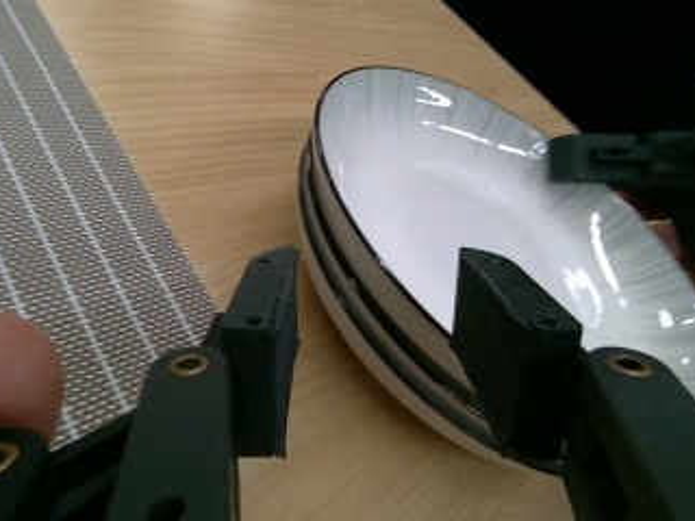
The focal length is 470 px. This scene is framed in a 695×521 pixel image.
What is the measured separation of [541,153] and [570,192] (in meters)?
0.025

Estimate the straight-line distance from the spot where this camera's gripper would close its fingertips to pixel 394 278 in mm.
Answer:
10

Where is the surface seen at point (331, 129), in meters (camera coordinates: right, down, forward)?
(-0.006, -0.050, 0.179)

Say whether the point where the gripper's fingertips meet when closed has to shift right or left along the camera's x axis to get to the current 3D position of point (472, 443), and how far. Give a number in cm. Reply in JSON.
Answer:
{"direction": "right", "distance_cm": 2.7}

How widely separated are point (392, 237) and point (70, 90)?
138 mm

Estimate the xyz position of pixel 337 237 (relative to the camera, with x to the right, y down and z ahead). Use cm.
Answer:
(-0.3, -0.6, 13.4)

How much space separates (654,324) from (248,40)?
25.7cm

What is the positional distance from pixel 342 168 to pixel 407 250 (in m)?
0.042

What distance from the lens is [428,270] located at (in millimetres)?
190

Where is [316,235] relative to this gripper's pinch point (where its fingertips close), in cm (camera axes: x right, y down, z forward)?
(-1.7, -1.5, 2.9)

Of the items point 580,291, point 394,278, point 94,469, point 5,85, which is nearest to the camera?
point 94,469

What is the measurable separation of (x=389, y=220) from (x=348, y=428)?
0.084 meters

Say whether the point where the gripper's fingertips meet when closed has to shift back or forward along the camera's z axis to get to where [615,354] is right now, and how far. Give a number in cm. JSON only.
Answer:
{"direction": "back", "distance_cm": 4.5}

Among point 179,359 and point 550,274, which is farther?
point 550,274

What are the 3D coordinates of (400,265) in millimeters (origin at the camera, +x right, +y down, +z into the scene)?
(20, 2, 182)

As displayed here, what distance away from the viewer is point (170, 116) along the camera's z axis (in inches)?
7.81

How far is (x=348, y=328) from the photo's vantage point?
13.9cm

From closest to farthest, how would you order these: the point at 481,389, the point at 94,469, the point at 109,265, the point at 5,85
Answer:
the point at 94,469 → the point at 481,389 → the point at 109,265 → the point at 5,85

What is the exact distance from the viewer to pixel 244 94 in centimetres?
23.6

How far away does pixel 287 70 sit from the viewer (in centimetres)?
27.4

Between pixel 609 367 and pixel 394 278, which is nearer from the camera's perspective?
pixel 609 367

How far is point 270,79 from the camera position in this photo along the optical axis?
258 millimetres

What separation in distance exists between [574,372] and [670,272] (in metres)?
0.186

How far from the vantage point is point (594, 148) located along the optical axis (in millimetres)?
232

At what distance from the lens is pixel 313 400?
0.149 meters

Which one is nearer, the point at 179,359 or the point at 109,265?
the point at 179,359

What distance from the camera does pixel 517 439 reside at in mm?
74
